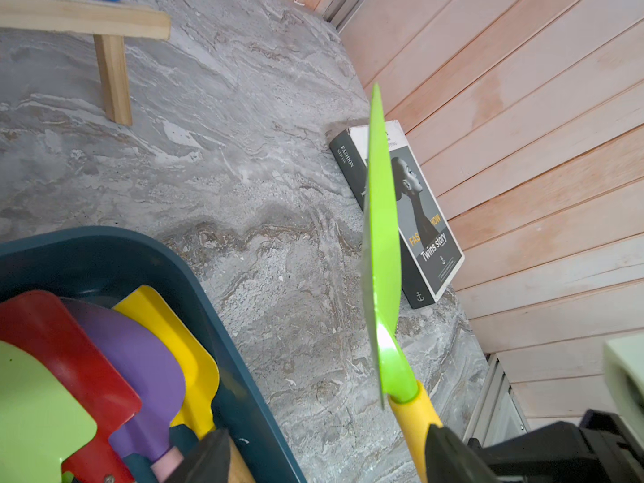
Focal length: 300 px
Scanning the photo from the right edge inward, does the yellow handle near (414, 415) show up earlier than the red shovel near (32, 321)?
Yes
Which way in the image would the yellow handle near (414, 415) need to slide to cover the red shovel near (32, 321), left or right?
Left
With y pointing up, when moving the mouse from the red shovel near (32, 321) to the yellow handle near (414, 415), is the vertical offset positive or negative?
Negative
